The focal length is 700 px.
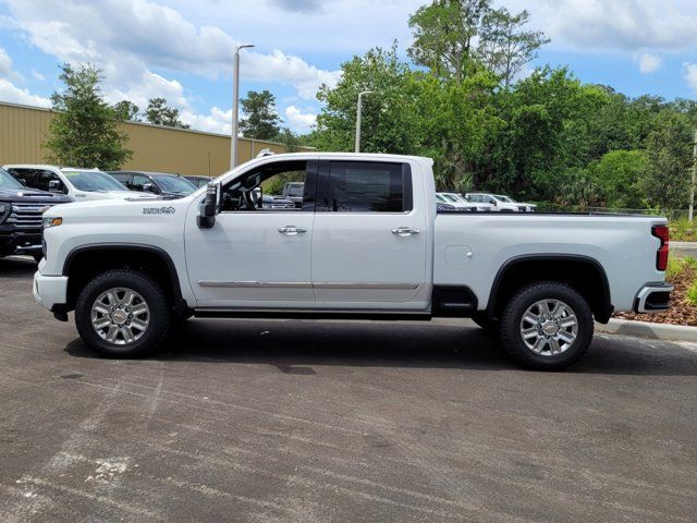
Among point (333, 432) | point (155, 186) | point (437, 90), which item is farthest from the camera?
point (437, 90)

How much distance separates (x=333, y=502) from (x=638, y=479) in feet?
5.95

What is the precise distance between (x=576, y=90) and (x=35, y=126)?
1394 inches

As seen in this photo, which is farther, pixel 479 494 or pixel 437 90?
pixel 437 90

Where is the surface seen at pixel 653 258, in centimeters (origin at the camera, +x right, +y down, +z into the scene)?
(279, -2, 642)

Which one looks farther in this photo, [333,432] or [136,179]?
[136,179]

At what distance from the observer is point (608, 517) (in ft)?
11.8

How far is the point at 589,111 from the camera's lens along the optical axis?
172ft

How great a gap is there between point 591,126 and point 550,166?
24.6 m

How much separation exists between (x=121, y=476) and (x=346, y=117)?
3571 centimetres

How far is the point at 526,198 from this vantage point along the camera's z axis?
185 ft

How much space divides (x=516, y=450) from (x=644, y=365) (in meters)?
3.09

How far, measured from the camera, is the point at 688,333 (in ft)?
26.7

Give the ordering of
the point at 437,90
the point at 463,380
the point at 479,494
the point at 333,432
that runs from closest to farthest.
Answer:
1. the point at 479,494
2. the point at 333,432
3. the point at 463,380
4. the point at 437,90

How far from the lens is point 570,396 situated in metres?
5.77

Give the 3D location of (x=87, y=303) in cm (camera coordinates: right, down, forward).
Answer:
(-241, 39, 650)

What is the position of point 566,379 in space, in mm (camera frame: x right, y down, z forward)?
(1958, 1060, 6305)

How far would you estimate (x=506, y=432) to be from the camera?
15.8 ft

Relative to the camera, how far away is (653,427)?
5.04m

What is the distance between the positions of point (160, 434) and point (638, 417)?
11.4ft

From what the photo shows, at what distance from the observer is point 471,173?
53.8 m

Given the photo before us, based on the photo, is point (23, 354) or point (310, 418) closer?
point (310, 418)

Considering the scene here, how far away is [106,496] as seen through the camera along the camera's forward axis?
368cm
